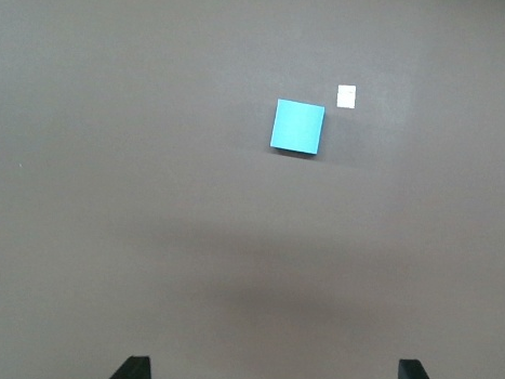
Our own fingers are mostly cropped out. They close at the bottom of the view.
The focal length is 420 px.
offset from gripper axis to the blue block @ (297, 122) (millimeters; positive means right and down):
[3, -141]
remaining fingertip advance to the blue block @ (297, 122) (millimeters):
414
